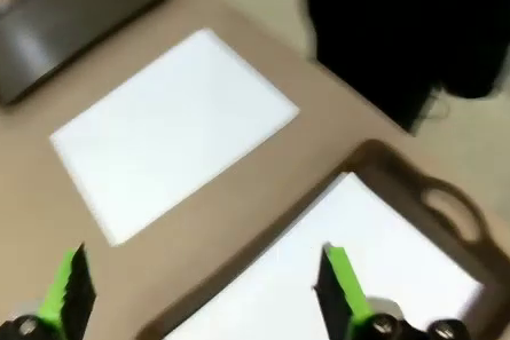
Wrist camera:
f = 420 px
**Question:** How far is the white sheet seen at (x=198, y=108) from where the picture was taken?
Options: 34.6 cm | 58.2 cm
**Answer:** 58.2 cm

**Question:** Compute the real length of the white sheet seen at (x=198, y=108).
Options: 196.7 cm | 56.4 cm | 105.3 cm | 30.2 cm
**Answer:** 30.2 cm

